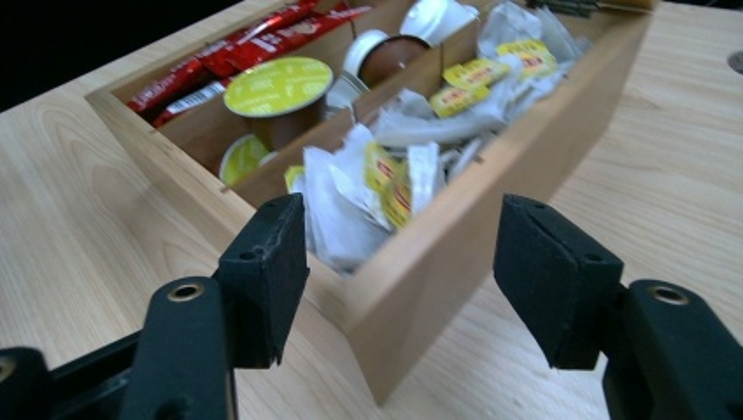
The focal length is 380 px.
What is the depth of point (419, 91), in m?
0.207
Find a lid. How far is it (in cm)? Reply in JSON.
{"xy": [284, 83], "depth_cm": 18.2}
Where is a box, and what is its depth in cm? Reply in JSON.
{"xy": [391, 307], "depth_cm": 11.9}
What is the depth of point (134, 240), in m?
0.243
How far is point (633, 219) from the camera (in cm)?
20.4
